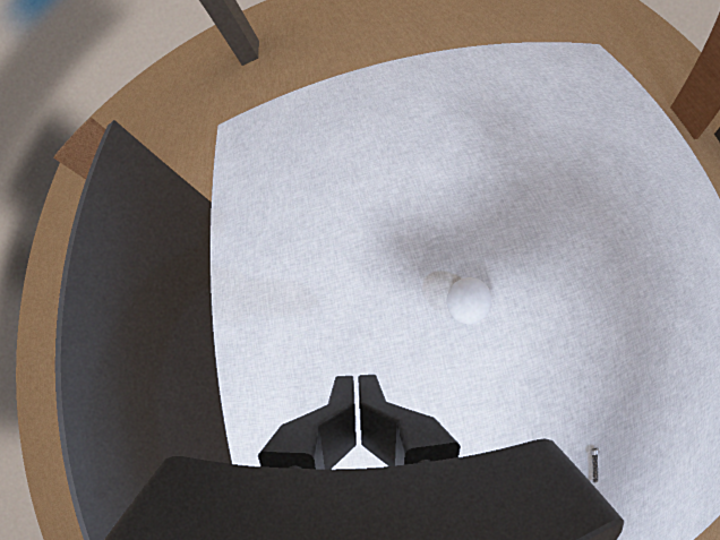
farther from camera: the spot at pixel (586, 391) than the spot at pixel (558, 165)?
no
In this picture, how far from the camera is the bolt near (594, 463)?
approximately 179 millimetres
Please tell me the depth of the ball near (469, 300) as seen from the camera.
approximately 227 millimetres
